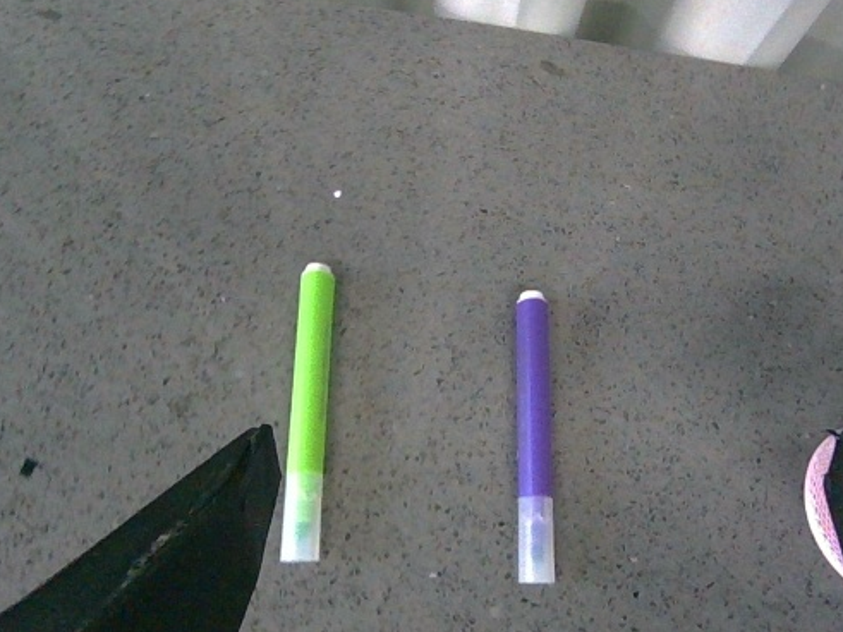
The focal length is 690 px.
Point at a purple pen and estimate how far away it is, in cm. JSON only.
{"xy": [533, 328], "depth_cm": 32.6}
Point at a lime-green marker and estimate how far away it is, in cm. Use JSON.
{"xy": [301, 541], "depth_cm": 27.7}
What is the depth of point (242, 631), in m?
0.267
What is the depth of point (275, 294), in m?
0.326
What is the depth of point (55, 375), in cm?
29.6
